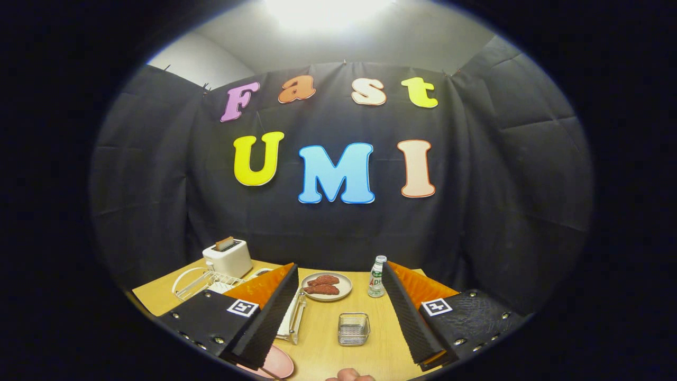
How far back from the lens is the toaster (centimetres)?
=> 53.0 cm
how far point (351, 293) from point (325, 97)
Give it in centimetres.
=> 104.4 cm
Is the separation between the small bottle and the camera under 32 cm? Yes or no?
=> no
